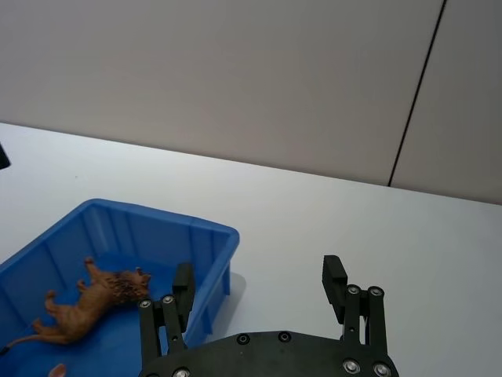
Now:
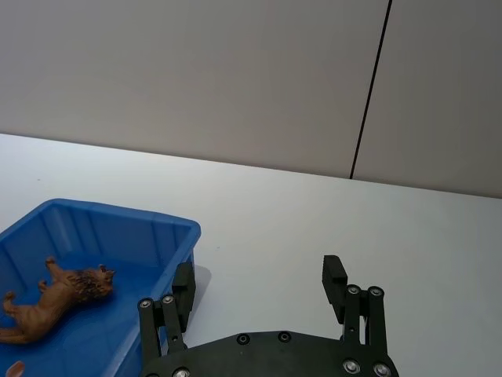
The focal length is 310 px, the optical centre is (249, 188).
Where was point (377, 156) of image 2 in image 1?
[419, 164]
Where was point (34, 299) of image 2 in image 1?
[74, 299]
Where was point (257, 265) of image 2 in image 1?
[293, 274]
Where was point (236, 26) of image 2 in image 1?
[276, 26]
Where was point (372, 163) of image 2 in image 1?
[413, 171]
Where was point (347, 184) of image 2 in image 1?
[385, 192]
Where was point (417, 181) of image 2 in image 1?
[461, 192]
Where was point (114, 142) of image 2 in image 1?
[148, 141]
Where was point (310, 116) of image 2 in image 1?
[348, 120]
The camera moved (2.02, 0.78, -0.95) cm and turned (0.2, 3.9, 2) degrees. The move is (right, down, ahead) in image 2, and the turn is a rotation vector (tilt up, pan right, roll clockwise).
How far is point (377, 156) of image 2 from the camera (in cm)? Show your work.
Same point in image 1: (419, 164)
Lens distortion: small
Without the rotation = (419, 164) rotated by (-0.2, -3.9, -2) degrees = (392, 161)
Parallax in x = 392 - 377 = 15 px
Pixels from centre = 392 - 249 = 143 px
Depth = (focal length * move right - pixels from centre * move ahead) / parallax = (310 * 2.02 - 143 * (-0.95)) / 15 = (626.2 - (-135.85)) / 15 = 762.05 / 15 = 50.8 cm
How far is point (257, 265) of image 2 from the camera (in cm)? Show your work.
Same point in image 1: (293, 274)
Lens distortion: small
Without the rotation = (293, 274) rotated by (-0.2, -3.9, -2) degrees = (275, 273)
Parallax in x = 275 - 257 = 18 px
Pixels from centre = 275 - 249 = 26 px
Depth = (focal length * move right - pixels from centre * move ahead) / parallax = (310 * 2.02 - 26 * (-0.95)) / 18 = (626.2 - (-24.7)) / 18 = 650.9 / 18 = 36.2 cm
